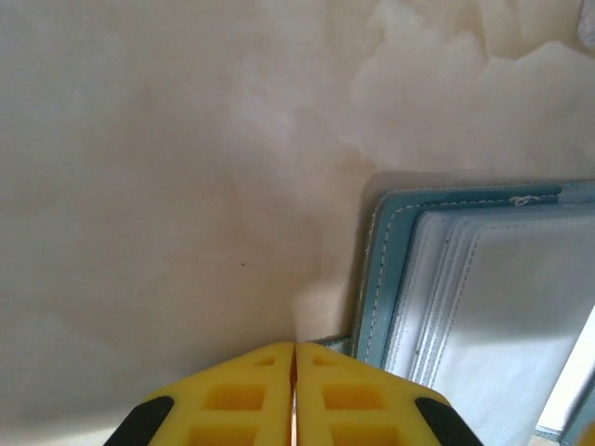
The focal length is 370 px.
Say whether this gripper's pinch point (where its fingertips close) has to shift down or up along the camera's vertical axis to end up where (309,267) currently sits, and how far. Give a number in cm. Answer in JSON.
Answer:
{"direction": "up", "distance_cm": 2.5}

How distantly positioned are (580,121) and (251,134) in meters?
0.089

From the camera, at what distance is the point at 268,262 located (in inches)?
3.20

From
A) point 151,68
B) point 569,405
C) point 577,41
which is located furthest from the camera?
point 569,405

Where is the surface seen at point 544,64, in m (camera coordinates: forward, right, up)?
(0.085, 0.059, 0.038)

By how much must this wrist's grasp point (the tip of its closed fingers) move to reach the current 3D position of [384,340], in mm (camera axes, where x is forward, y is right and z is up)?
(3, 24, 4)

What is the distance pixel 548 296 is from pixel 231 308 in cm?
8.6

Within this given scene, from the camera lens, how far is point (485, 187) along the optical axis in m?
0.093

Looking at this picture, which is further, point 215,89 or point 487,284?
point 487,284

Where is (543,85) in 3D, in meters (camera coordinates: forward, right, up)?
(0.087, 0.061, 0.034)

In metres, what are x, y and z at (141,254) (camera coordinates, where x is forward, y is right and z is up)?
(0.071, -0.029, -0.005)

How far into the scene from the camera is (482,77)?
81 mm

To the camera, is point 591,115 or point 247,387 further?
point 591,115

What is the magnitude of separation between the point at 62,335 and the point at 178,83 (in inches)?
2.13

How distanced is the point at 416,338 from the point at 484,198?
0.040 metres

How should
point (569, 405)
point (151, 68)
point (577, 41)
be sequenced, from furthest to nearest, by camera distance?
1. point (569, 405)
2. point (577, 41)
3. point (151, 68)

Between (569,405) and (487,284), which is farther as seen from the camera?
(569,405)

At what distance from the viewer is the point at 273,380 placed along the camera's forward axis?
70mm

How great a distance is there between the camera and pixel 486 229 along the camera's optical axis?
3.24 inches

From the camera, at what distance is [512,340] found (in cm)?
10.1

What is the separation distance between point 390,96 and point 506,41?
0.030 metres

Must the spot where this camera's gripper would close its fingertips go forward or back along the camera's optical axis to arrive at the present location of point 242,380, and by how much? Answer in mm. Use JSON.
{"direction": "back", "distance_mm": 22}

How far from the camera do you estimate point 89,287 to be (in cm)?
7.0

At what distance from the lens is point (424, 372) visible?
0.319 feet

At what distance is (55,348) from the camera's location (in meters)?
0.073

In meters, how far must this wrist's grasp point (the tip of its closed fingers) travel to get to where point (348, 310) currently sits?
0.019

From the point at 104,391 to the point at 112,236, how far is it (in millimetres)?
38
